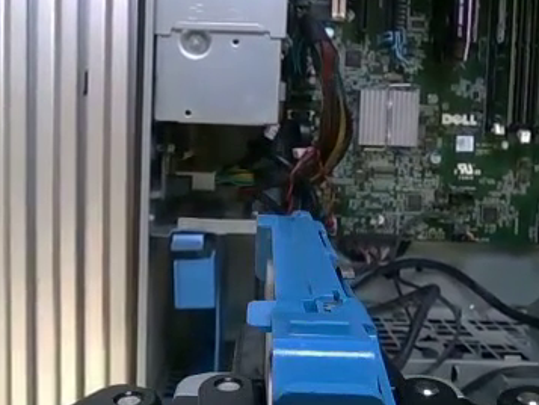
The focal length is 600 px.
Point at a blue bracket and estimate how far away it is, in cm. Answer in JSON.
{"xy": [329, 380], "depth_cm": 10.2}
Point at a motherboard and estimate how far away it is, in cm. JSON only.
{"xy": [521, 29], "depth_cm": 45.0}
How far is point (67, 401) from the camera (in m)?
0.490
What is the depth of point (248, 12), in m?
0.305
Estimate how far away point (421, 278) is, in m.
0.474
